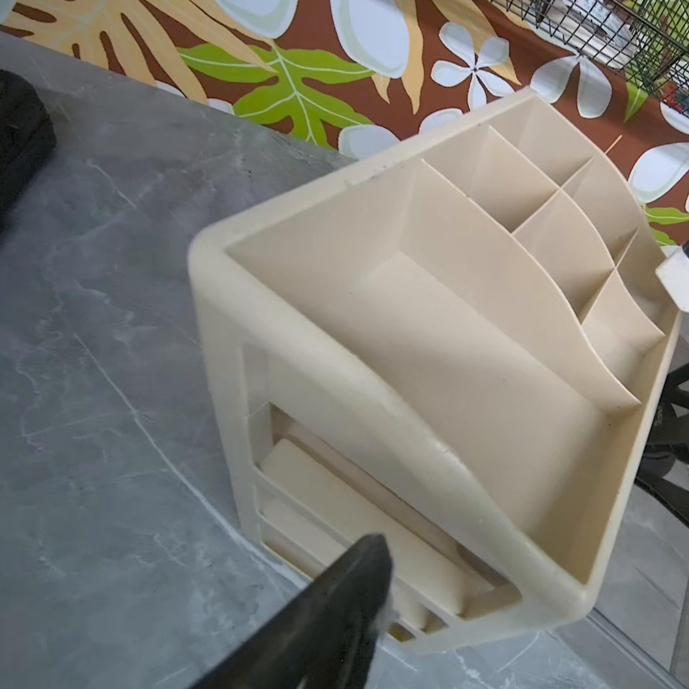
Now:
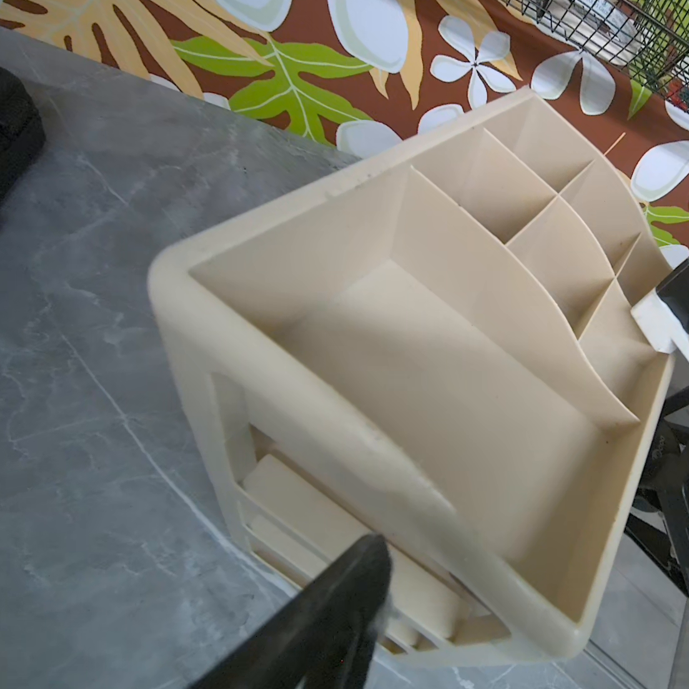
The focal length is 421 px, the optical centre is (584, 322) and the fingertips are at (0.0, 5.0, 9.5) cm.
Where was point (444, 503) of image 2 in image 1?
[460, 466]
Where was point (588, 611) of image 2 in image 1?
[594, 575]
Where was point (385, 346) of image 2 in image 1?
[397, 332]
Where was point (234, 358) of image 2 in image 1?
[267, 329]
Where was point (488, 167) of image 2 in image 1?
[493, 163]
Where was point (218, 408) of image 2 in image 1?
[245, 383]
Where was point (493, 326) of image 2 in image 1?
[499, 314]
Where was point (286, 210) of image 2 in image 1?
[310, 197]
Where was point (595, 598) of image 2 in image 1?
[601, 564]
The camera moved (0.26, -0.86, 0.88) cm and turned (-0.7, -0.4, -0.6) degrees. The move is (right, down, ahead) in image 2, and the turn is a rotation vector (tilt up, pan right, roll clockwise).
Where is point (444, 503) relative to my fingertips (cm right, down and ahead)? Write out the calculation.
Match in image 1: (460, 466)
Lens distortion: small
Corrected for the turn = (460, 466) rotated by (0.7, 0.4, 0.6) degrees = (462, 459)
Shift in y = 459 - 503 = -44 px
Pixels from centre = 459 - 322 = 137 px
Depth = (focal length * move down - pixels from centre * move ahead) / shift = (421 * (-0.86) - 137 * 0.88) / (-44) = (-362.06 - 120.56) / (-44) = -482.62 / (-44) = 11.0 cm
Right of the camera ≈ -3.7 cm
Down from the camera ≈ 4.4 cm
Offset = (right, down, depth) - fingertips = (-3.7, 4.4, 11.0) - (0.0, 5.0, 9.5) = (-3.7, -0.6, 1.5) cm
Between the fingers? no
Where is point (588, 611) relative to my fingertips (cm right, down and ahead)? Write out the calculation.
Match in image 1: (594, 575)
Lens distortion: small
Corrected for the turn = (594, 575) rotated by (0.7, 0.4, 0.6) degrees = (594, 568)
Shift in y = 568 - 611 = -43 px
Pixels from centre = 568 - 322 = 246 px
Depth = (focal length * move down - pixels from centre * move ahead) / shift = (421 * (-0.86) - 246 * 0.88) / (-43) = (-362.06 - 216.48) / (-43) = -578.54 / (-43) = 13.5 cm
Right of the camera ≈ 0.1 cm
Down from the camera ≈ 8.7 cm
Offset = (right, down, depth) - fingertips = (0.1, 8.7, 13.5) - (0.0, 5.0, 9.5) = (0.1, 3.7, 4.0) cm
Between the fingers? no
